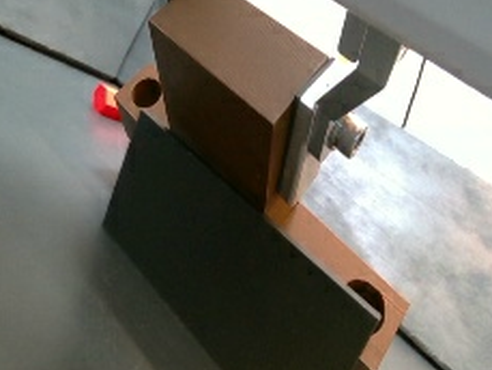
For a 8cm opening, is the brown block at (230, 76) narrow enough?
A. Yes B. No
A
